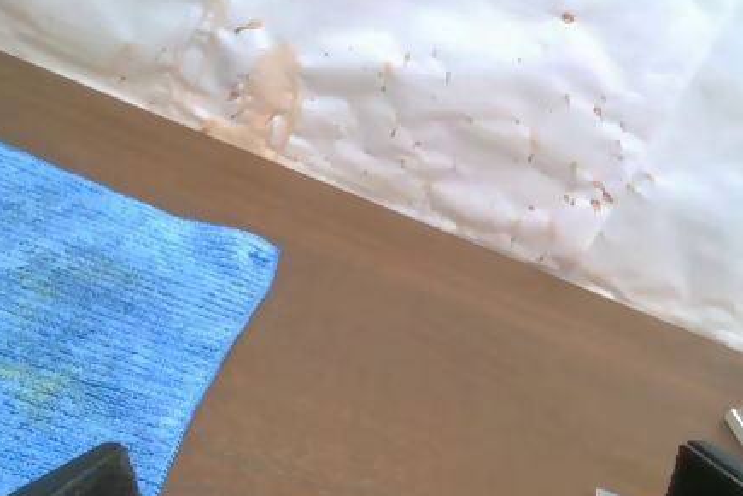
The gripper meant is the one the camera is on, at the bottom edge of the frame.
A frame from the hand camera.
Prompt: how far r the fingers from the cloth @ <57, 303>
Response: 287 millimeters

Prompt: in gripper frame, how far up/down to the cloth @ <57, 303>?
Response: 81 millimeters down

